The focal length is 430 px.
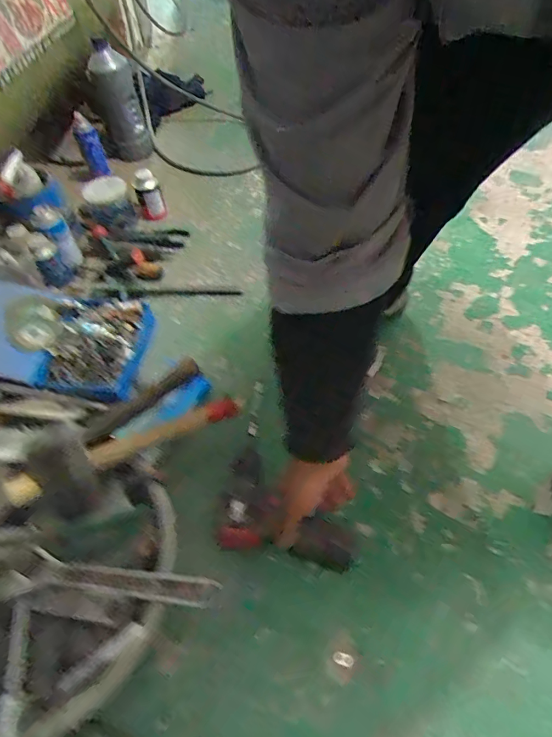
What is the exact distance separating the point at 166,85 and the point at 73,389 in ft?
3.62

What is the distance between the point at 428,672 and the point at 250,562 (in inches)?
10.19

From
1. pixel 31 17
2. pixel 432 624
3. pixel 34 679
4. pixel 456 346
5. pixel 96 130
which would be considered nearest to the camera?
pixel 34 679

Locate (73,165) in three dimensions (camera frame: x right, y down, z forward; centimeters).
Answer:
(-60.3, -60.5, 126.5)

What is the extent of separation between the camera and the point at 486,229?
103.1cm

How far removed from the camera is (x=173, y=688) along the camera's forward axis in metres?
0.52

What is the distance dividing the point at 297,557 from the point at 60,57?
122.1 centimetres

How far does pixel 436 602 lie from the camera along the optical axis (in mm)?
579

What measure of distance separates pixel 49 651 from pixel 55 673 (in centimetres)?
2.3

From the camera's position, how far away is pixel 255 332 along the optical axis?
901 millimetres

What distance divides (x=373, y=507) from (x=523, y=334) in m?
0.48

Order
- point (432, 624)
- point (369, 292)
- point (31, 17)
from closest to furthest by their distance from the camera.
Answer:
point (369, 292) → point (432, 624) → point (31, 17)

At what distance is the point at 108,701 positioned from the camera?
1.552 ft

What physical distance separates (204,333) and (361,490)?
43.8 centimetres

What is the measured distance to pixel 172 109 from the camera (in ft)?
4.56

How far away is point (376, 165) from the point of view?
269mm

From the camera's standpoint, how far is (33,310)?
839mm

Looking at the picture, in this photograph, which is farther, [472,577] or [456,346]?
[456,346]

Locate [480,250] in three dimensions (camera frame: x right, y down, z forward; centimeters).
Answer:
(47.0, -27.1, 97.7)

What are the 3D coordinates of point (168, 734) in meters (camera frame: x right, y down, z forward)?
(-0.126, 0.427, 0.497)

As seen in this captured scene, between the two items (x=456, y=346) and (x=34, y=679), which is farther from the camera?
(x=456, y=346)

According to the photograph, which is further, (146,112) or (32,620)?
(146,112)

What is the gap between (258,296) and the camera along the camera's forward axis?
94.0 cm
